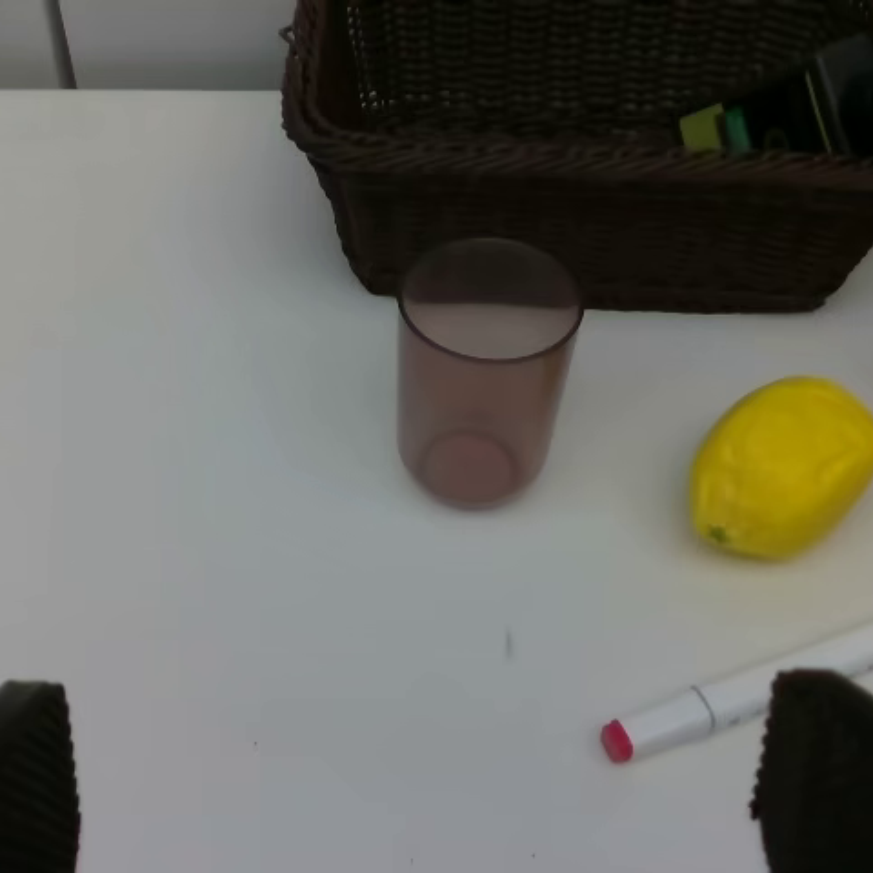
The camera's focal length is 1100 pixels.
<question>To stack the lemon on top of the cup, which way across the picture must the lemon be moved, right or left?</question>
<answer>left</answer>
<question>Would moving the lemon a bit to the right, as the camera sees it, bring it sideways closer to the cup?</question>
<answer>no</answer>
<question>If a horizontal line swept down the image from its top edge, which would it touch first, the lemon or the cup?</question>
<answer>the cup</answer>
